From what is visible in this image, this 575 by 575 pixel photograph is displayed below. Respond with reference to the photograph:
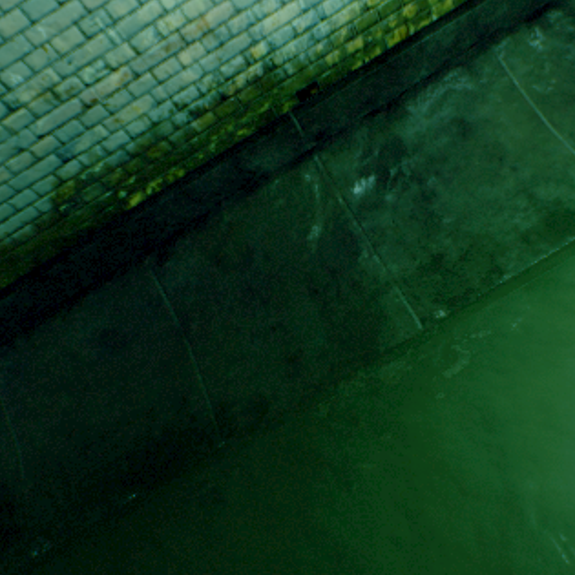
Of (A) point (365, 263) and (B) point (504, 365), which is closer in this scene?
(B) point (504, 365)

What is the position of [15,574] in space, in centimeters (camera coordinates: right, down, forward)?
(-151, 162, 338)

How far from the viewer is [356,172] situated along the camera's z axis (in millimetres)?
3578

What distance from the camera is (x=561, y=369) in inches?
107

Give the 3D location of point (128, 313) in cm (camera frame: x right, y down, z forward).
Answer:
(-98, 17, 377)

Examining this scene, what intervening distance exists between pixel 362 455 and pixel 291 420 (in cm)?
48

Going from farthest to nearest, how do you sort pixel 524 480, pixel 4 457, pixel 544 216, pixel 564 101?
pixel 4 457 > pixel 564 101 > pixel 544 216 > pixel 524 480

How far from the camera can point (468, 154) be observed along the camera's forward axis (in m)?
3.42

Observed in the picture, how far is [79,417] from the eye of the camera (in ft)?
12.1

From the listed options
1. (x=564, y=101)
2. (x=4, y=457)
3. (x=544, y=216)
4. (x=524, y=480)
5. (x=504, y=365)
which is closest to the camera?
(x=524, y=480)

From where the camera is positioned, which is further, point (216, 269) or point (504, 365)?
point (216, 269)

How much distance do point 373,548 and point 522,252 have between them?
5.52 ft

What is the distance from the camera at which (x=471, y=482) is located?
102 inches

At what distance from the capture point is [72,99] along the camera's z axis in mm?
3206

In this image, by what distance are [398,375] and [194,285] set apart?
1.41 metres

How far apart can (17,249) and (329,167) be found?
196 cm

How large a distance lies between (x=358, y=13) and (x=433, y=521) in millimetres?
2733

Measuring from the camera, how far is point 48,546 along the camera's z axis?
3.32 meters

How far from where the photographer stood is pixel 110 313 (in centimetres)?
380

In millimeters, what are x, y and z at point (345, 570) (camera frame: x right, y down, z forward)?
(280, 1315, 2641)

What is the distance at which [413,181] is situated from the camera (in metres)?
3.47

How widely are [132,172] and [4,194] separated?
695 mm
